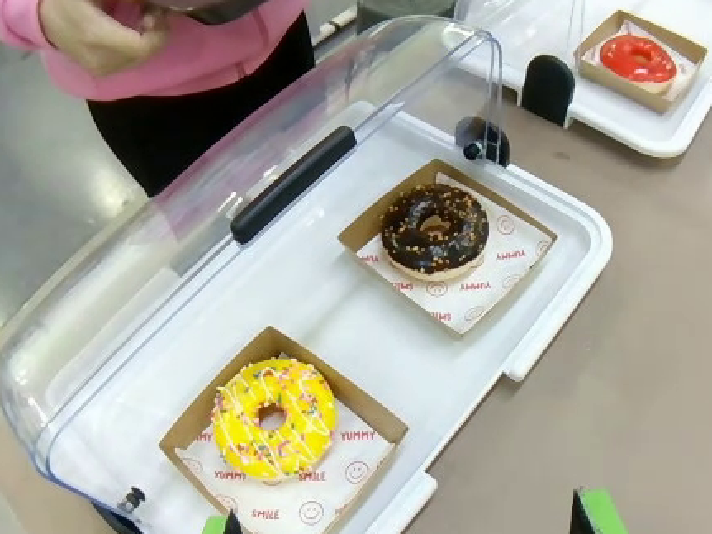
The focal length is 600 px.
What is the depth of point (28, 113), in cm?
212.4
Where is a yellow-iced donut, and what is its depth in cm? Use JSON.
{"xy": [268, 389], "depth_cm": 43.6}
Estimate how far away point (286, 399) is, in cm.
43.1
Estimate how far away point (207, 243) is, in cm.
31.9
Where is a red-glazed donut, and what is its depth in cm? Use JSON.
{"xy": [635, 58], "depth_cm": 59.7}
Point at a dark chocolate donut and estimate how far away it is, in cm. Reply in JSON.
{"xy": [430, 250], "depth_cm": 49.1}
